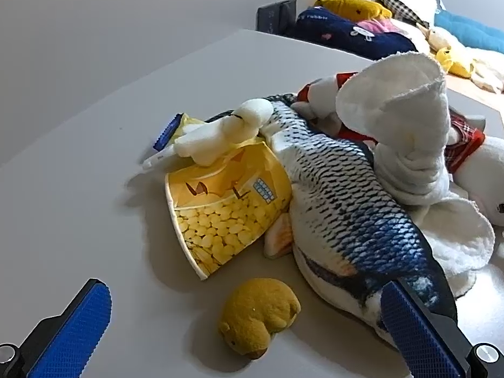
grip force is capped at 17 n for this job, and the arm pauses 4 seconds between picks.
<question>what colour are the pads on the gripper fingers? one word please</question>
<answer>blue</answer>
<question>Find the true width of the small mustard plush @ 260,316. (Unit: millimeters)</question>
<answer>46</answer>
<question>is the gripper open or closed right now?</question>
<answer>the gripper is open.</answer>
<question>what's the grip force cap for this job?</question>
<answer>the grip force is capped at 17 n.</answer>
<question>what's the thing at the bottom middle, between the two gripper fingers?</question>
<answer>it's a small brownish-mustard plush toy.</answer>
